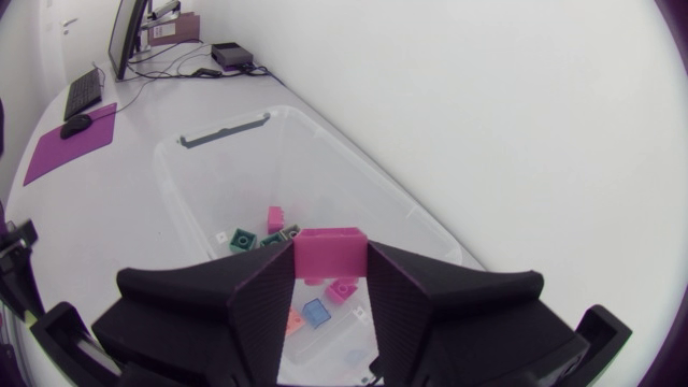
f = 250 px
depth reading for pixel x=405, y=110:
47.0 cm
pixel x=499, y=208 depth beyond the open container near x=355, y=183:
10.1 cm
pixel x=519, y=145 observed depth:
31.2 cm
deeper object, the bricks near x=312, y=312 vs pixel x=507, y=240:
Pixel x=507, y=240
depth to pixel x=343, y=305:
31.0 cm
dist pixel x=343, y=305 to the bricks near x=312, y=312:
5.7 cm
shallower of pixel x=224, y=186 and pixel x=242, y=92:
Pixel x=224, y=186
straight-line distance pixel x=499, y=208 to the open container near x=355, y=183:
29.9 cm
